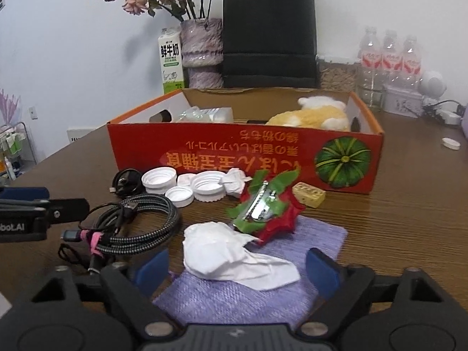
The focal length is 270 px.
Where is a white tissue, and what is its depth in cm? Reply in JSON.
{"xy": [214, 252], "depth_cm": 16.7}
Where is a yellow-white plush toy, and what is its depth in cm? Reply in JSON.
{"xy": [321, 112], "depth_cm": 27.3}
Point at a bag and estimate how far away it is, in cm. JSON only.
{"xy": [269, 24], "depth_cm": 58.9}
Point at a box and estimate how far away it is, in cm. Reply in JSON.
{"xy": [333, 160], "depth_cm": 25.5}
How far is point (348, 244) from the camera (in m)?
0.21
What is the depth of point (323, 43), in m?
0.66
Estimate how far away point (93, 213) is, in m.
0.27
